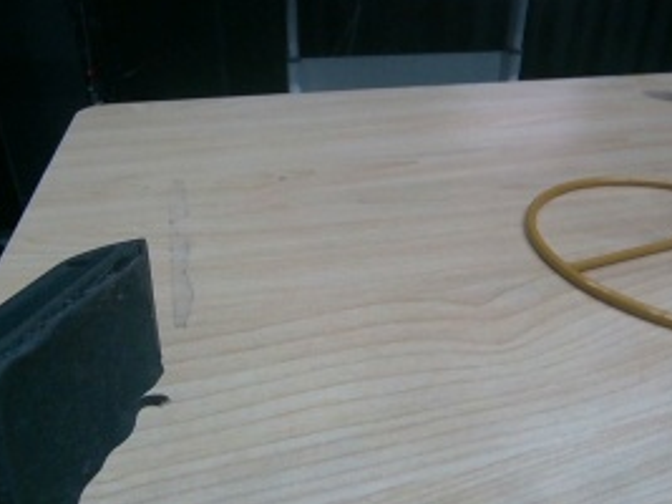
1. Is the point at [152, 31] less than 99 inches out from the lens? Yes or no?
Yes.
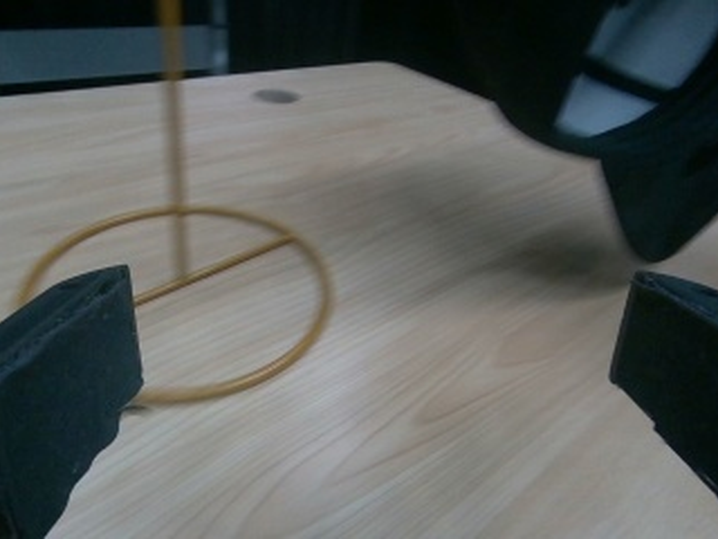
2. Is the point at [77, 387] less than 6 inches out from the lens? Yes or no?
Yes.
